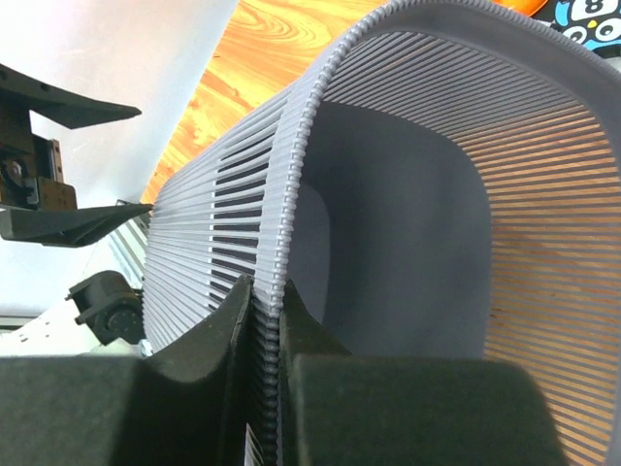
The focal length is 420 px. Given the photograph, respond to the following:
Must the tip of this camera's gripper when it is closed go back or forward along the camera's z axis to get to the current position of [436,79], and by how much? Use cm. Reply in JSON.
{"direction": "forward", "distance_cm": 5.1}

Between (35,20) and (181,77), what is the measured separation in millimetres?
244

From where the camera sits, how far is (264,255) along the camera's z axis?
12.2 cm

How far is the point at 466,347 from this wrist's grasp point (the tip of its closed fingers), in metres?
0.172

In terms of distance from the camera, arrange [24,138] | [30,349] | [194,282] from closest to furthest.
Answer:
1. [194,282]
2. [24,138]
3. [30,349]

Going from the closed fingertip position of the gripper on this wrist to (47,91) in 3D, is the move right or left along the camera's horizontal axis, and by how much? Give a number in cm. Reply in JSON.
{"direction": "left", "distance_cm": 20.9}

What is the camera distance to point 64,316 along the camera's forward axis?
0.494 metres

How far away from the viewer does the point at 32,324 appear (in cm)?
48.5

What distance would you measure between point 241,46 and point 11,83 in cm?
41.2

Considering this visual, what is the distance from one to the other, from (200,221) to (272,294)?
8.2 cm

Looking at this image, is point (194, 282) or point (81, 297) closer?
point (194, 282)

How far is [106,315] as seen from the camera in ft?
1.648

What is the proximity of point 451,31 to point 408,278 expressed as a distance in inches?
6.12

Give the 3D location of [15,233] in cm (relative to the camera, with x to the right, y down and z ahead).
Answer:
(-21.7, 0.0, 29.2)

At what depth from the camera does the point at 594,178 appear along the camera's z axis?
221 mm

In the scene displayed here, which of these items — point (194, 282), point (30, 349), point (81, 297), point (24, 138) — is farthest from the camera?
point (81, 297)

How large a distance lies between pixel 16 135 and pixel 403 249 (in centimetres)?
32.2

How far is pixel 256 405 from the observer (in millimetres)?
110

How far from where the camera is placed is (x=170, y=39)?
0.707 meters

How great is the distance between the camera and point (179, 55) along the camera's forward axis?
0.731 metres

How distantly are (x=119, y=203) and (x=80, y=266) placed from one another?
157mm

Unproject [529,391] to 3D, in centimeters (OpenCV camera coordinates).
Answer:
(1.7, 1.3, 3.4)

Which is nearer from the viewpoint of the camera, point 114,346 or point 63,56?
point 114,346

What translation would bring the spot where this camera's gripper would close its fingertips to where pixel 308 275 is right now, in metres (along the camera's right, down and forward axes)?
(0.013, 0.009, 0.127)

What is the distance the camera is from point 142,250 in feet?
2.346

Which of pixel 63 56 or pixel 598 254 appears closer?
pixel 598 254

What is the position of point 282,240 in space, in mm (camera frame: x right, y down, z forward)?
(-8, 2, 116)
